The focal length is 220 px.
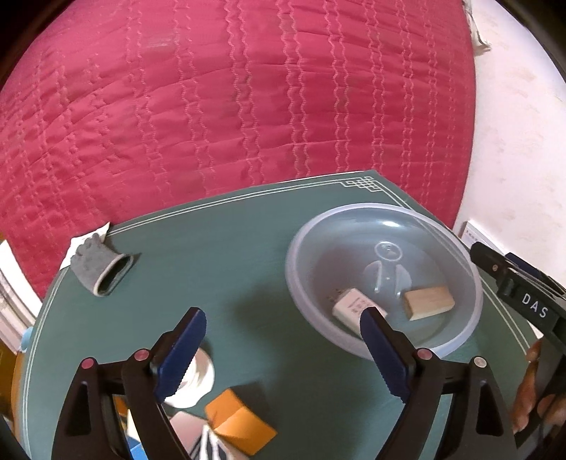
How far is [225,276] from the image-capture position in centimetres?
25.4

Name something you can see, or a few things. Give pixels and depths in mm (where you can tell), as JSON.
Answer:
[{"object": "white charger plug", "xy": [353, 306], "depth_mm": 182}, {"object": "grey fabric sleeve", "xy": [100, 271]}, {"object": "clear bowl", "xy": [383, 280]}, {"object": "orange block", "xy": [238, 422], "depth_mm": 113}, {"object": "green mat", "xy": [230, 268], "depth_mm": 264}, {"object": "wooden block", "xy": [428, 302], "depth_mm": 180}]

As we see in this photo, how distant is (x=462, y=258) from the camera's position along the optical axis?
0.199 m

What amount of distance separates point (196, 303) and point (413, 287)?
0.804 feet

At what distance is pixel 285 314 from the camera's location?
209mm

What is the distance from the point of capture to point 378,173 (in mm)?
451

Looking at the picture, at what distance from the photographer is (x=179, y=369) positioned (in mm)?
72

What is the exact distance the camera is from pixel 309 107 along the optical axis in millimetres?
368

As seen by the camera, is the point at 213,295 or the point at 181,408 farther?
the point at 213,295

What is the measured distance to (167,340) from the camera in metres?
0.076

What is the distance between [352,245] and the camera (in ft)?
0.884

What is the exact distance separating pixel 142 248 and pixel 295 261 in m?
0.267

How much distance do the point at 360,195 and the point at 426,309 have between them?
0.260m

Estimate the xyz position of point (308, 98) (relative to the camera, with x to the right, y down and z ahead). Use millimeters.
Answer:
(49, -296, 356)

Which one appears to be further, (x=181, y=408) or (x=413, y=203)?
(x=413, y=203)

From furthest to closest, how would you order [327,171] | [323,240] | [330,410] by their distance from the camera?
1. [327,171]
2. [323,240]
3. [330,410]

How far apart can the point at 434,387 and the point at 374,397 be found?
119mm

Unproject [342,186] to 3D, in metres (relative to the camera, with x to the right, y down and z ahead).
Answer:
(0.117, -0.123, 0.412)
